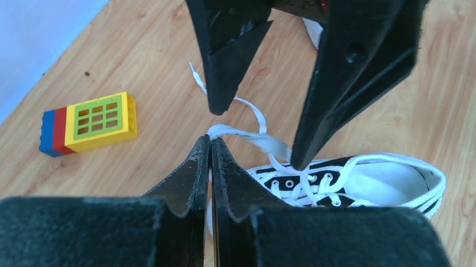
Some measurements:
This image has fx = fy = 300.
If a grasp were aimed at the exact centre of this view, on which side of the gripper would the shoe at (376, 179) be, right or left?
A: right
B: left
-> A
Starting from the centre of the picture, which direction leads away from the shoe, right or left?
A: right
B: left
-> B
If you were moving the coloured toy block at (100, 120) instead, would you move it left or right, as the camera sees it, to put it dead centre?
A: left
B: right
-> B
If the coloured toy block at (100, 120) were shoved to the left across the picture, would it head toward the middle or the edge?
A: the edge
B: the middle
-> A
